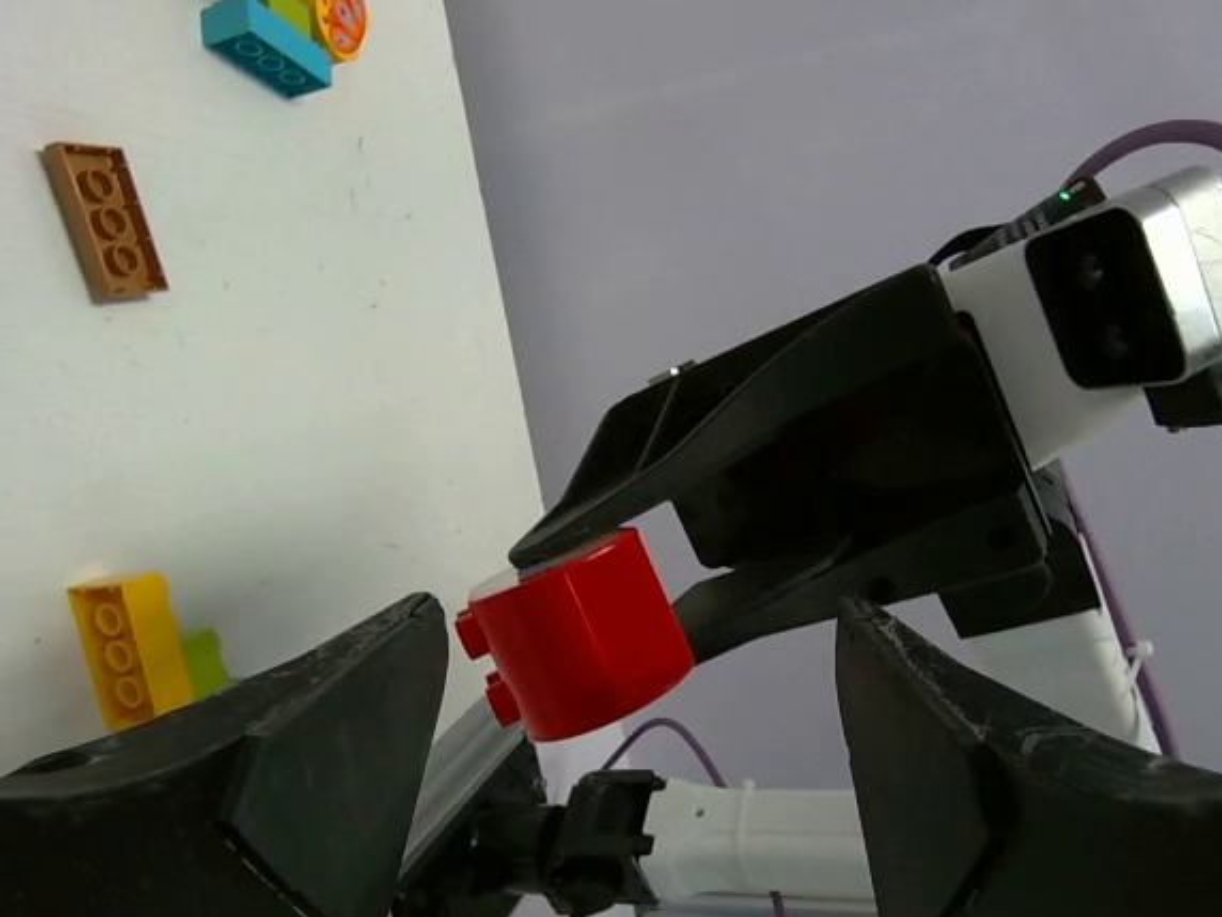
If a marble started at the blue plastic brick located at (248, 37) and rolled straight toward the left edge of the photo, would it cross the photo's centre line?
No

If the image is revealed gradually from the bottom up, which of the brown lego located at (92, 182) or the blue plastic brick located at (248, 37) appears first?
The brown lego

